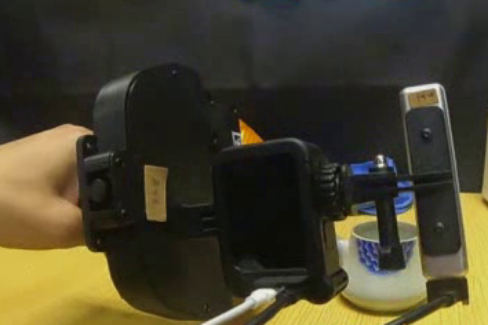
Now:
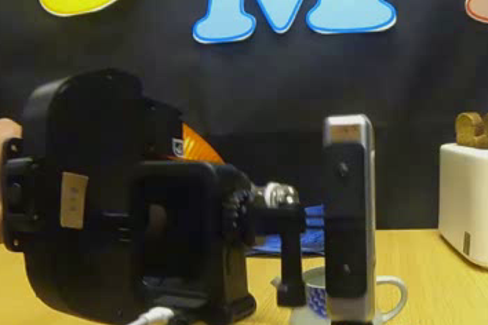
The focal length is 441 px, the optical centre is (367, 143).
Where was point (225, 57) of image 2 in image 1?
[273, 10]
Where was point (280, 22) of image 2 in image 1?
out of view
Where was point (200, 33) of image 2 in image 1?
out of view
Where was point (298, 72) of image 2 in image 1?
[349, 27]
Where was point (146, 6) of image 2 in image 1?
out of view
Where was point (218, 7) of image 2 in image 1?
out of view
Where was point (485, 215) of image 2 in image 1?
out of view
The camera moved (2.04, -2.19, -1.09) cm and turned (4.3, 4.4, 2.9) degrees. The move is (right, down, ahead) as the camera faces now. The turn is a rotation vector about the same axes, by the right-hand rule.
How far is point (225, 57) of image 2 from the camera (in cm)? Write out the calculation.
Match in image 1: (273, 10)
Lens distortion: too large to triangulate
Depth ≈ 71.9 cm
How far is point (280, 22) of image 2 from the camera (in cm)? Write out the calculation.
Match in image 1: out of view, so can't triangulate
Depth ≈ 71.6 cm
